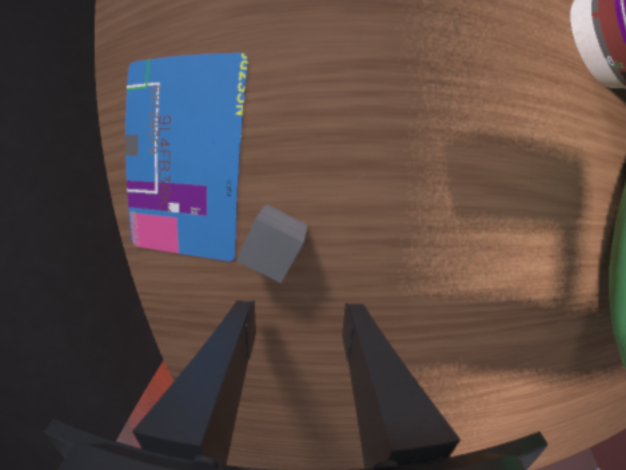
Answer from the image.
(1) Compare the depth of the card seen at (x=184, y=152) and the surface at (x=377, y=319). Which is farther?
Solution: surface at (x=377, y=319)
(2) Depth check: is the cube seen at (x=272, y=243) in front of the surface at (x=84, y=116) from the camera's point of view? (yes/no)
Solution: yes
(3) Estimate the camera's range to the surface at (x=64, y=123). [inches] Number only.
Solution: 9.8
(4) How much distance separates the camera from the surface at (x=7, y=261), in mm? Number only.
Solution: 175
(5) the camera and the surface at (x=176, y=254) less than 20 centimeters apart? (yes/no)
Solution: yes
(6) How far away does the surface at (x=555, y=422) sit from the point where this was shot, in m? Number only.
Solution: 0.170
